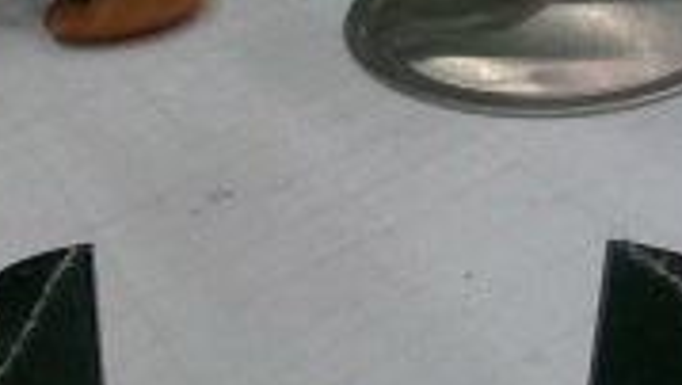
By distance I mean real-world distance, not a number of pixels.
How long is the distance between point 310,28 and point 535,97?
0.105 meters

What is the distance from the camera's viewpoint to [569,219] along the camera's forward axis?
23.5 centimetres

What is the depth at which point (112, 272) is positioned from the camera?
0.235m

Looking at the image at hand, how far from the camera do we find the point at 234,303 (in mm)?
220

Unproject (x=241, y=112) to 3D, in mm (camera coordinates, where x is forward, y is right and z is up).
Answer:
(298, -36, 28)

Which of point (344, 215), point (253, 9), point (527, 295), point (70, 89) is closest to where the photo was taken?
point (527, 295)

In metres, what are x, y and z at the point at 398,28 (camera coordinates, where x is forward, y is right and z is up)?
(0.322, 0.020, 0.061)

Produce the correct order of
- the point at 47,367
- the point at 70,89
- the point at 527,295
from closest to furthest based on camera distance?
the point at 47,367 < the point at 527,295 < the point at 70,89

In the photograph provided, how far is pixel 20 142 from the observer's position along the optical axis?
297 mm

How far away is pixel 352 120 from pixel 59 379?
0.208 metres

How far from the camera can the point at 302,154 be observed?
27.4 centimetres

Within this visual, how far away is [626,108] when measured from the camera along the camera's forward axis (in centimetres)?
27.5

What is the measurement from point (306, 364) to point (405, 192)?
0.233ft

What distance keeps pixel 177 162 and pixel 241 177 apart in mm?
26

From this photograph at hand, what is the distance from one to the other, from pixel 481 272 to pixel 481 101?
0.262ft

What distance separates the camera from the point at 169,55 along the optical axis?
339mm

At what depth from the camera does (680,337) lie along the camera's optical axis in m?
0.086

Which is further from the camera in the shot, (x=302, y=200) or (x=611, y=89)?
(x=611, y=89)

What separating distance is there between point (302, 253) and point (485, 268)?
0.165 ft

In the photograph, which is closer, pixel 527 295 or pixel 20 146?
pixel 527 295

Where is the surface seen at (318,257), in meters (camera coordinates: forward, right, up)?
(0.232, -0.007, -0.018)

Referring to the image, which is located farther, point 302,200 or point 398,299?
point 302,200

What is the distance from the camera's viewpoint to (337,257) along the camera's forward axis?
23.1 centimetres
